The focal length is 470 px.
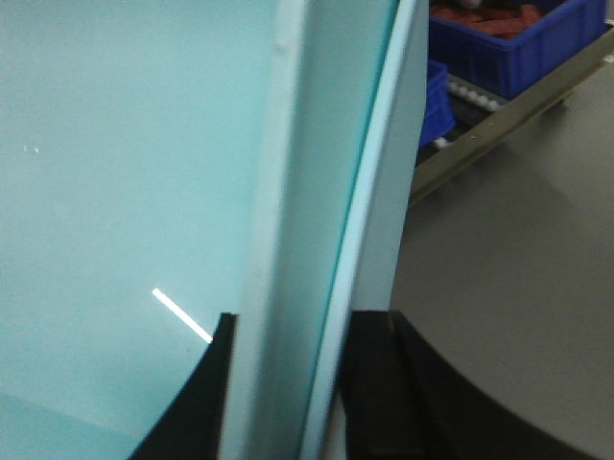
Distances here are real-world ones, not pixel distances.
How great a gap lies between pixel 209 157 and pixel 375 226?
9.5 centimetres

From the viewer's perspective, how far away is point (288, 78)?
0.082m

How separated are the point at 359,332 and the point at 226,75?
130 millimetres

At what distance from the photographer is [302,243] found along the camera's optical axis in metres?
0.094

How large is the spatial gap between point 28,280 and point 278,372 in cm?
18.1

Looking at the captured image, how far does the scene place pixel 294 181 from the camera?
0.088 meters

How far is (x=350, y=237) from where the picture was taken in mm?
110

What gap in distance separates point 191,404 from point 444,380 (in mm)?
43

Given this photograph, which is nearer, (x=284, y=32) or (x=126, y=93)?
(x=284, y=32)

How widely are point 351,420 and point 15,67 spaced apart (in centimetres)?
21.6

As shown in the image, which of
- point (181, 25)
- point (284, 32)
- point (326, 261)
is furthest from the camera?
point (181, 25)

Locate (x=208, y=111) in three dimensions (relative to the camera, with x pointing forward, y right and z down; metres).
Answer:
(0.198, -0.041, -0.043)

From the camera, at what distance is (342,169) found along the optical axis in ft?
0.349

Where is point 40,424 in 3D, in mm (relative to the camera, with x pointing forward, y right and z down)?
(215, -120, 95)

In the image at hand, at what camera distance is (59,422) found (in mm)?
214

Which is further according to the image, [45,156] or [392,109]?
[45,156]

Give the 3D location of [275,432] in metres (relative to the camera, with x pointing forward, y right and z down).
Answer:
(0.092, -0.006, 0.042)

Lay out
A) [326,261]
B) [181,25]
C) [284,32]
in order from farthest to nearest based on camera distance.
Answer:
[181,25] > [326,261] > [284,32]

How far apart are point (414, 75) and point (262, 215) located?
0.102 meters

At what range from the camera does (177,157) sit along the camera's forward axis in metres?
0.203

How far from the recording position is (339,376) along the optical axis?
0.310 feet

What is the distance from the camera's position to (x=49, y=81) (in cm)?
21.3
